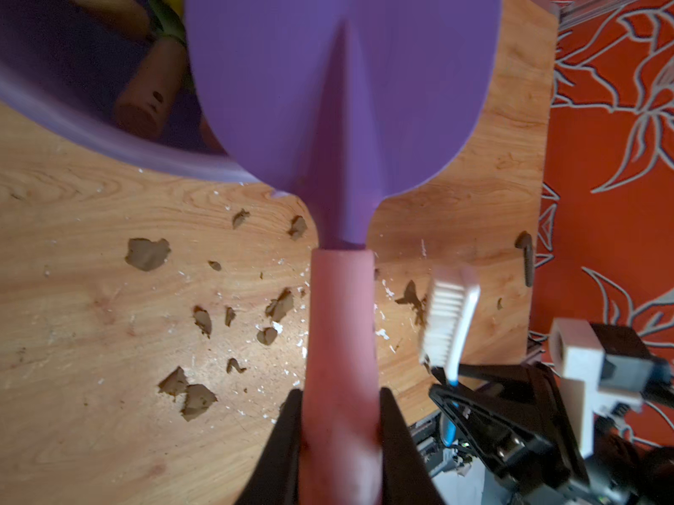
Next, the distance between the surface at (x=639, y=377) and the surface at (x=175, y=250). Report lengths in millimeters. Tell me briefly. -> Looks like 374 millimeters.
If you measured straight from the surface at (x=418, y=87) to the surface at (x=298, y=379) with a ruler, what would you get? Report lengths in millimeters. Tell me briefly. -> Approximately 359 millimeters.
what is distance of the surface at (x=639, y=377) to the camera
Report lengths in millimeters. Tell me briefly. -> Roughly 191 millimeters from the viewpoint.
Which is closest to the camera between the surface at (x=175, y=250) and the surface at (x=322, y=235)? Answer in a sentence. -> The closer one is the surface at (x=322, y=235).
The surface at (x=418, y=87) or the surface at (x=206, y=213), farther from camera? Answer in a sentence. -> The surface at (x=206, y=213) lies farther out.
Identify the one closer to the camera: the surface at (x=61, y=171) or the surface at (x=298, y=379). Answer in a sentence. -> The closer one is the surface at (x=61, y=171).
